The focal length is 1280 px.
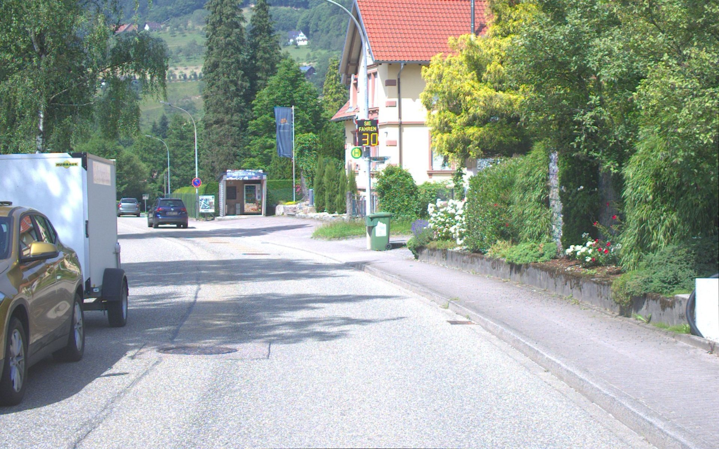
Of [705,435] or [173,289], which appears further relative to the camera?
[173,289]

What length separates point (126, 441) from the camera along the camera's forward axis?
8.14 m

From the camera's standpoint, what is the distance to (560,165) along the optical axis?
69.1ft

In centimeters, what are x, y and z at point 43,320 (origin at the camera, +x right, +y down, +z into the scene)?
(-251, 79, 1025)

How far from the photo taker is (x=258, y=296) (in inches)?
797

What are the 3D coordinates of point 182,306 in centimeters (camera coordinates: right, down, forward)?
(-251, 124, 1853)

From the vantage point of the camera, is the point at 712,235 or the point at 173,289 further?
the point at 173,289

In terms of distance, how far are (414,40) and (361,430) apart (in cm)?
5576

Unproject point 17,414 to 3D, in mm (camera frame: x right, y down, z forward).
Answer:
(-2462, 1398, 9294)

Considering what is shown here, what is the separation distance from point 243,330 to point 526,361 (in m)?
4.03

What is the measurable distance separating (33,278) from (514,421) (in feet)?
13.2

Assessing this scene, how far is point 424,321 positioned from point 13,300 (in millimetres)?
7534

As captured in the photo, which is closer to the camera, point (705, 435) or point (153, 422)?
point (705, 435)

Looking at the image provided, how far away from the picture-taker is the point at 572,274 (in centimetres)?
1778

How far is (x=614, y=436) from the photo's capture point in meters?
8.44

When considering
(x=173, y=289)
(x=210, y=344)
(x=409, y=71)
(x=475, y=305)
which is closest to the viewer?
(x=210, y=344)

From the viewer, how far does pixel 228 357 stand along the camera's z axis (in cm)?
1252

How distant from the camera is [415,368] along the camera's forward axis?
38.7ft

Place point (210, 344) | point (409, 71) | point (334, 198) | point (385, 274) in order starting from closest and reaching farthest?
point (210, 344) < point (385, 274) < point (409, 71) < point (334, 198)

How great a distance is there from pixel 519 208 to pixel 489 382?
11.6 metres

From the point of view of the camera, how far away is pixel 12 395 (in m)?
9.71

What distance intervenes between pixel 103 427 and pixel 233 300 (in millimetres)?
10651

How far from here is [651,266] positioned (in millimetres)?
15243
